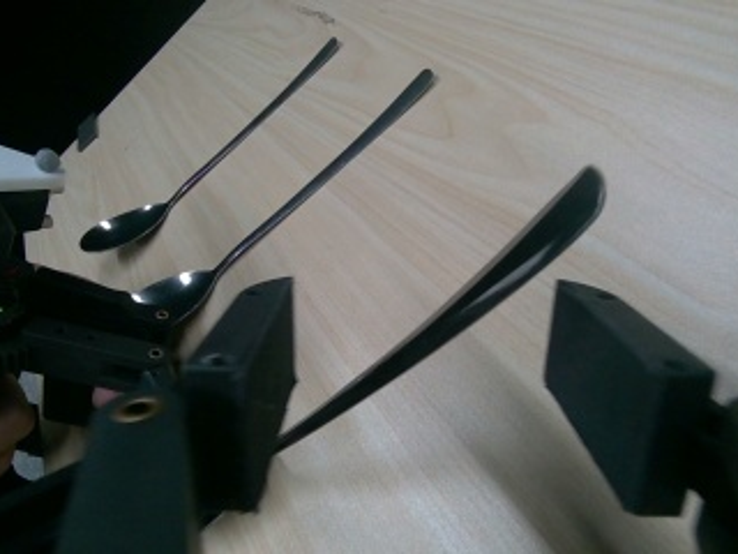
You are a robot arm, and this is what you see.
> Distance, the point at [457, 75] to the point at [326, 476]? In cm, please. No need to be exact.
17
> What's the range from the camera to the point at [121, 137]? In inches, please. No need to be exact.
15
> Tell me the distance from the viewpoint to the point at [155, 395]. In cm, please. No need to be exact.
7
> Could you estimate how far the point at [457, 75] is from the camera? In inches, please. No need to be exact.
8
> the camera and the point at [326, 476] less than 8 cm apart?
No
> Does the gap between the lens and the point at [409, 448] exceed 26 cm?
No
